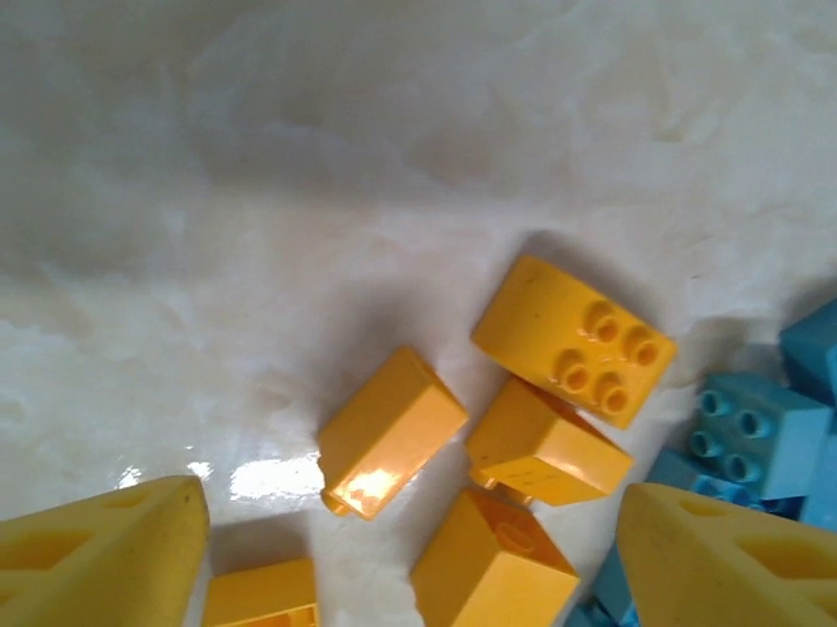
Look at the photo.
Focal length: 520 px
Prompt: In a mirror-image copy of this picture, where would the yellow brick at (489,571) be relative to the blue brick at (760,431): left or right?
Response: right

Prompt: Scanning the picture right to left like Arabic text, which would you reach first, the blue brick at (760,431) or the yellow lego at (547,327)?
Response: the blue brick

